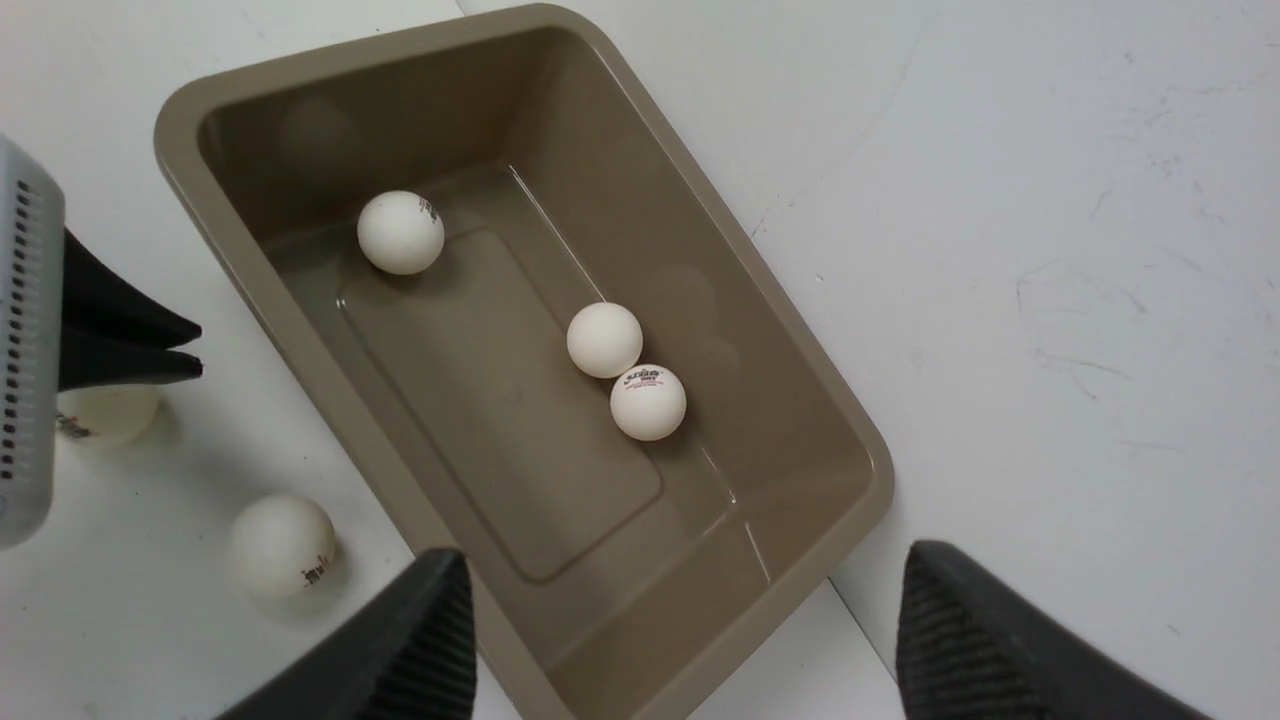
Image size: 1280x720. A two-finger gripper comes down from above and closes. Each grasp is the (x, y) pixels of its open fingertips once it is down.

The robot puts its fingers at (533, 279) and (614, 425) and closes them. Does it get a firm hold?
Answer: No

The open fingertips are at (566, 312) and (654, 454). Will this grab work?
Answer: Yes

